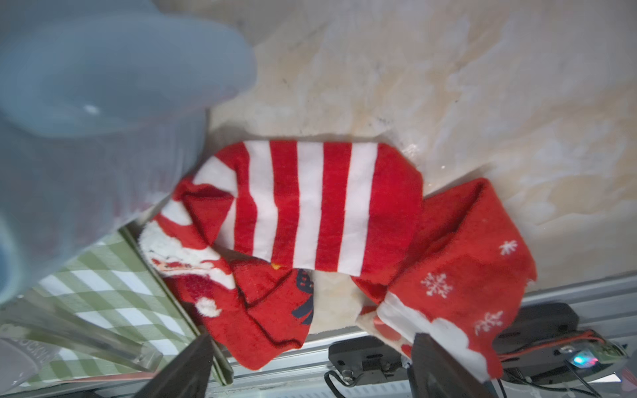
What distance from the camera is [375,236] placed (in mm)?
132

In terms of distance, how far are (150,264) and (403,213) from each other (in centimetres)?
17.4

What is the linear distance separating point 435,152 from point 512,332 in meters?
0.169

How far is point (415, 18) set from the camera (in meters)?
0.088

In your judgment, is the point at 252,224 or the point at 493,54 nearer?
the point at 493,54

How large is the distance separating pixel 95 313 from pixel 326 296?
224 mm

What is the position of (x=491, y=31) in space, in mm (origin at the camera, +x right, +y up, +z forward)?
(71, 67, 89)

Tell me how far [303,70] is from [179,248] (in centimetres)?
11.8

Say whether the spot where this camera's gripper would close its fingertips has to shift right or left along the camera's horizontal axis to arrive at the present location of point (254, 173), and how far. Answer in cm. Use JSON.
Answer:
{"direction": "left", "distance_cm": 3.2}

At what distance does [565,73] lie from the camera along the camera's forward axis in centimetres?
9.5

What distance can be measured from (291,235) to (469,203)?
0.337ft

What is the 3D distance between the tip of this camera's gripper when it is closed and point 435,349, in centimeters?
4.6

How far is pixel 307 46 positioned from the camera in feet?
0.314

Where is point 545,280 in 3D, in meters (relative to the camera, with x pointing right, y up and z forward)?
(0.166, -0.046, 0.160)

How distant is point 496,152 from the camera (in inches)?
4.48

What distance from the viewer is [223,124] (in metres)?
0.115

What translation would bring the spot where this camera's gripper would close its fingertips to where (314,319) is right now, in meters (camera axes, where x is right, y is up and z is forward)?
(0.000, -0.041, 0.108)

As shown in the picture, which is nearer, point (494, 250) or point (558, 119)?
point (558, 119)

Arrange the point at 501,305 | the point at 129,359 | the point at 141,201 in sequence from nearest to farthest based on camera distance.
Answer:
the point at 141,201, the point at 501,305, the point at 129,359

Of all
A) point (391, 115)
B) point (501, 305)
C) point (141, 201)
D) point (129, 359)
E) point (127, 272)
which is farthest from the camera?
point (129, 359)

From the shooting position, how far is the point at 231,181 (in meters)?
0.117

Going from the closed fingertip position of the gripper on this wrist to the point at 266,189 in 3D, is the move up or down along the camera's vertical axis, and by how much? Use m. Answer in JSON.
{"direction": "up", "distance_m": 0.062}

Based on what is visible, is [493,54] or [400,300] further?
[400,300]

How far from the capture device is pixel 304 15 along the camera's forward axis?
0.090 meters

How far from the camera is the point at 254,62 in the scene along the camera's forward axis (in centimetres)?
9.9

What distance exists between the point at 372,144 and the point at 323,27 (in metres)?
0.052

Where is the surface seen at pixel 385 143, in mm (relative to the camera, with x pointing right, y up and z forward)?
(36, 32, 114)
